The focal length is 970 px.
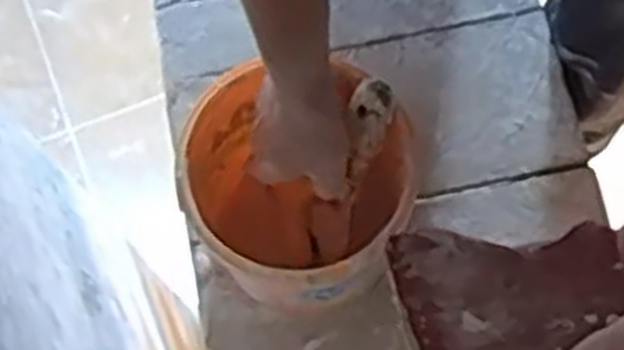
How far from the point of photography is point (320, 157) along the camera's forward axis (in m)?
0.66

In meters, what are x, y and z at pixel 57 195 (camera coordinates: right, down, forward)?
(-0.265, 0.021, 1.025)

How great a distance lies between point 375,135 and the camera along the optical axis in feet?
2.25

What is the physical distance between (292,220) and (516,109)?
0.23 meters

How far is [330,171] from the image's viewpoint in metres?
0.67

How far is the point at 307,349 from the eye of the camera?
2.579 feet

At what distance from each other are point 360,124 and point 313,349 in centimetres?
20.7

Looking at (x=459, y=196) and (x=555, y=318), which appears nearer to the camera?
(x=555, y=318)

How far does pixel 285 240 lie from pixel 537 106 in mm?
253

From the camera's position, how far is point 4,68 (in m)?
2.13

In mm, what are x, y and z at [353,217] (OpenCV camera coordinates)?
(33, 33, 755)

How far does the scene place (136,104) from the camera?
2.12 meters

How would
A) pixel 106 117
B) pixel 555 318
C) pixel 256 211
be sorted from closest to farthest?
pixel 555 318, pixel 256 211, pixel 106 117

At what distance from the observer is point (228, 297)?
0.81m

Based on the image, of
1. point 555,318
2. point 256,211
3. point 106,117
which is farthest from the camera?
point 106,117

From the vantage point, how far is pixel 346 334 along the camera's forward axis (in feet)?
2.60

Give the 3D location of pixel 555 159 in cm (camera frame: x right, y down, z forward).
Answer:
(21.2, -1.4, 84.3)

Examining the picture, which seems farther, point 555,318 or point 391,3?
point 391,3

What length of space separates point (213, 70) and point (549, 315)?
51.5cm

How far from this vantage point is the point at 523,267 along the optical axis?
443 millimetres

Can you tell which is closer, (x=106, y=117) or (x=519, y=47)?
(x=519, y=47)

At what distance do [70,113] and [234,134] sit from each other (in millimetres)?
1334

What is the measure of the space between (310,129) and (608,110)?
35.1cm
